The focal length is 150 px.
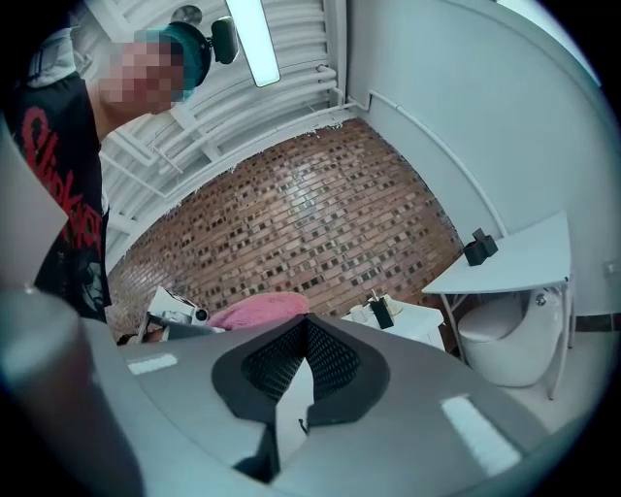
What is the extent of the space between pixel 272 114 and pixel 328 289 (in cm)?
199.3

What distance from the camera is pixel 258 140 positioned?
4.043ft

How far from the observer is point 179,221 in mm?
1284

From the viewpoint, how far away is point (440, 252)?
91.4 centimetres

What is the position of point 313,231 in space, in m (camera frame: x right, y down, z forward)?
(0.047, -0.095, 1.074)

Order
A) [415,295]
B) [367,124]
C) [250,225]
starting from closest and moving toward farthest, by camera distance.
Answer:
[415,295] < [250,225] < [367,124]

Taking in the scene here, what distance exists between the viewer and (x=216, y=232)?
117.8 cm

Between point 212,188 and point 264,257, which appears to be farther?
point 212,188

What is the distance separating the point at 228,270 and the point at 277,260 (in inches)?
16.44

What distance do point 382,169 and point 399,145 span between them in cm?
35.3

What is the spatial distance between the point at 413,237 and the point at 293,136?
1516mm

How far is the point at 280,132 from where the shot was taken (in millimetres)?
1309

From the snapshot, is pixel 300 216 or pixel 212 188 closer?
pixel 300 216

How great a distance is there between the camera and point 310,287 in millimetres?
980

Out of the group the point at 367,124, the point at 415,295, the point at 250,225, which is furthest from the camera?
the point at 367,124

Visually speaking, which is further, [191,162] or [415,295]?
[191,162]

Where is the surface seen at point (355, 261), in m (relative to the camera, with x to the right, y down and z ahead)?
(0.335, 0.120, 0.987)

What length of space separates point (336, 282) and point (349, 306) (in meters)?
0.18

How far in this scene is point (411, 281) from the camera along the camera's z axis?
90.0 cm

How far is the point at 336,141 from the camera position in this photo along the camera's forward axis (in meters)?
1.28

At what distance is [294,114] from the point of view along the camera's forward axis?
58.85 inches

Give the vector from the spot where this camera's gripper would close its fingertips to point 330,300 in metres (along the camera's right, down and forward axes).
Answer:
(0.161, 0.325, 0.837)

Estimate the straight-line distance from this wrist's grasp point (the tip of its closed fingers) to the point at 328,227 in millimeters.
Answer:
992

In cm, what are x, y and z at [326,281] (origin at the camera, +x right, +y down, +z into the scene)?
(13.0, 25.1, 97.8)

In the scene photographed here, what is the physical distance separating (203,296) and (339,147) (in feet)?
6.03

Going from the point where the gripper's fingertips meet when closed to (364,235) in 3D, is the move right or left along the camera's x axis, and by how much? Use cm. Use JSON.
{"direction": "right", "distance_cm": 42.0}

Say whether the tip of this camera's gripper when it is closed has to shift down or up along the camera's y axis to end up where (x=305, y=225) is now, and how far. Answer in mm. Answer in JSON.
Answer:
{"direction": "up", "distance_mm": 193}
